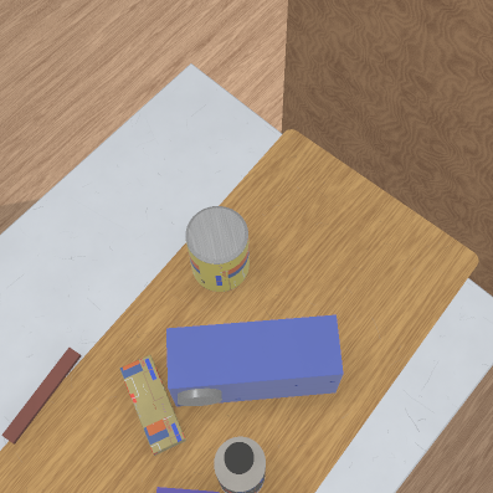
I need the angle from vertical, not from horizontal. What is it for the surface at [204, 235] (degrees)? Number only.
90
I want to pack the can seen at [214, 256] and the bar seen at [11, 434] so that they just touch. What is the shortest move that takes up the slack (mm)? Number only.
168
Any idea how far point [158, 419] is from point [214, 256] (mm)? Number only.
203
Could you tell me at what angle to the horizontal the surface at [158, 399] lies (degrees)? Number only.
0
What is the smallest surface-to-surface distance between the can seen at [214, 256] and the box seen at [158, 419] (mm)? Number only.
108
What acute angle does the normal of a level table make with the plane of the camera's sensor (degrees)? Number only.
69
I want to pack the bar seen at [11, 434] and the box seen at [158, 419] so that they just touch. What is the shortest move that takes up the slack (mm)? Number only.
54
